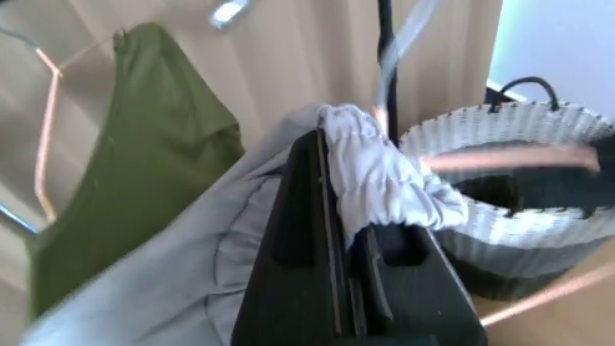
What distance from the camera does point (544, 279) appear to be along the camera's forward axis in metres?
0.978

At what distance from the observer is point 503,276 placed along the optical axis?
0.991 m

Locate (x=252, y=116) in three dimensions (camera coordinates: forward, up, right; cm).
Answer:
(81.1, 11.5, -11.0)

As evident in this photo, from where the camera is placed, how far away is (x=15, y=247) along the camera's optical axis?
685 mm

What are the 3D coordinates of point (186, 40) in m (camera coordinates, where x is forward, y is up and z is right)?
(0.598, 0.199, -0.181)

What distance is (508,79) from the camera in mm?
1301

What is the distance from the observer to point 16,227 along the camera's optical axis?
655 millimetres

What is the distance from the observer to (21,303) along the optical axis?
0.791 meters

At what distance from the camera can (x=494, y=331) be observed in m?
1.073

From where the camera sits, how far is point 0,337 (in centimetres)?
75.6

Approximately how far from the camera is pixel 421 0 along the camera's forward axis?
0.885m
